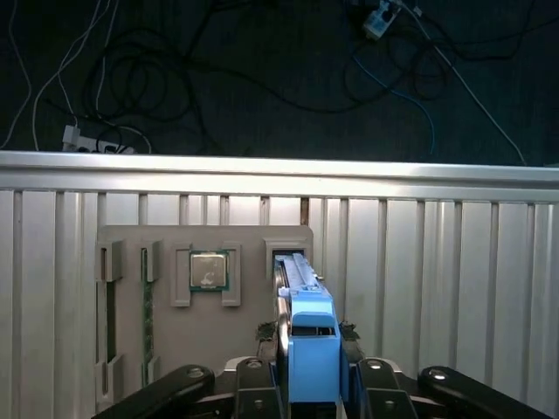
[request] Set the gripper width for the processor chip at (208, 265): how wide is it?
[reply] About 3.3 centimetres across.
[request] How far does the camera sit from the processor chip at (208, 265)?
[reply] It's about 32.2 centimetres away.
